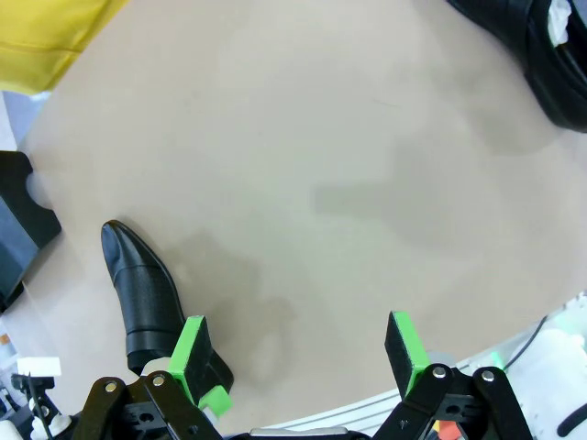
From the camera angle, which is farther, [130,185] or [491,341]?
[130,185]

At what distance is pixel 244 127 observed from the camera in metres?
0.33

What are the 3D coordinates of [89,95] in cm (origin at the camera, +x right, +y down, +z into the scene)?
(-27.5, -17.6, 36.7)

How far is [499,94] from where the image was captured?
0.26 m

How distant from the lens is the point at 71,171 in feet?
1.32

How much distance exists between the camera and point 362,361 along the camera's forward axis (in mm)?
365

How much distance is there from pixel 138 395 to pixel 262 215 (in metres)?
0.27

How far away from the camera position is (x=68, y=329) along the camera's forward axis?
0.49m

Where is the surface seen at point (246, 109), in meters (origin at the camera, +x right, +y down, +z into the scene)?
(-0.048, -0.120, 0.326)

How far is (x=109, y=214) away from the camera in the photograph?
15.75 inches

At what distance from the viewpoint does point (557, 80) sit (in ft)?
0.61

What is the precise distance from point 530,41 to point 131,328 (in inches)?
19.06

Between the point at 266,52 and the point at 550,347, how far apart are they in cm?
56.7

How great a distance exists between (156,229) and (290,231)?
0.17 meters

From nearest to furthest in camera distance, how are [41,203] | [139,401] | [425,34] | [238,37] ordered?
[139,401], [425,34], [238,37], [41,203]

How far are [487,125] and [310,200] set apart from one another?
0.637 feet

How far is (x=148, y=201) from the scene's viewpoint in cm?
38.0

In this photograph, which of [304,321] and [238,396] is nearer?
[304,321]

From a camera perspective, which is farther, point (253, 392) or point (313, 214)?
point (253, 392)

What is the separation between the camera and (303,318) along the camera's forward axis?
36.8cm

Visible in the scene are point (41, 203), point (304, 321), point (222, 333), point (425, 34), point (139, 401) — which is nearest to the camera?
point (139, 401)

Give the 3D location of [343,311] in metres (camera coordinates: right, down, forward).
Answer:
(0.055, 0.093, 0.354)

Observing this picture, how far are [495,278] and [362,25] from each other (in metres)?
0.29
